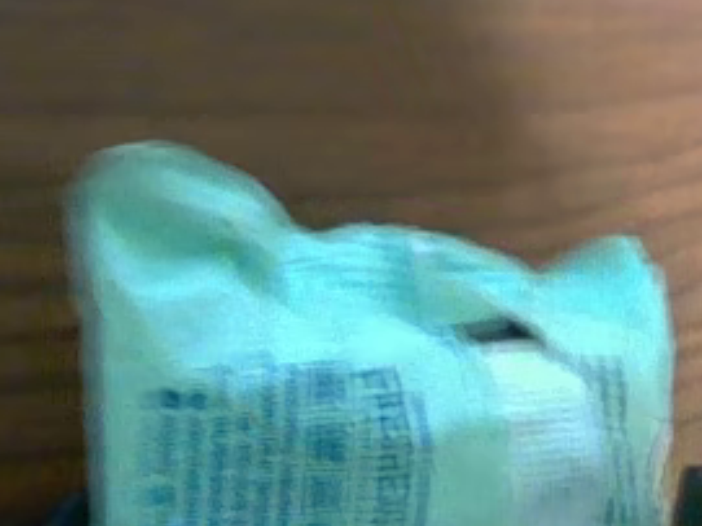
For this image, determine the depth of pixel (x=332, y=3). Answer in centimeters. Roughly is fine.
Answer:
12 centimeters
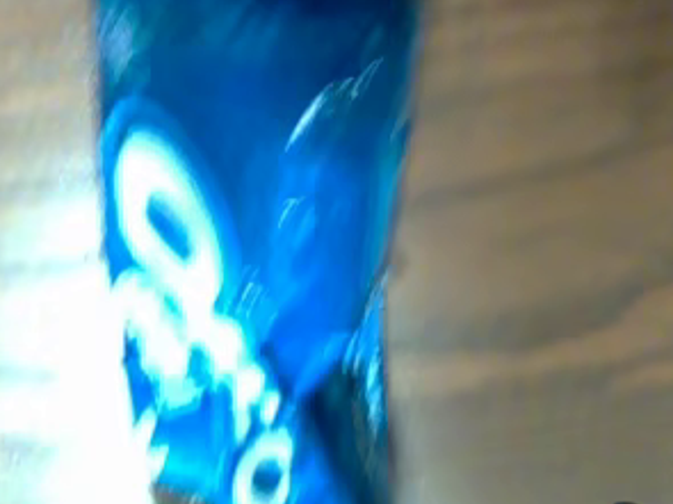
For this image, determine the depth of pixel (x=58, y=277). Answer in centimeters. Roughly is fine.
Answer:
15 centimeters
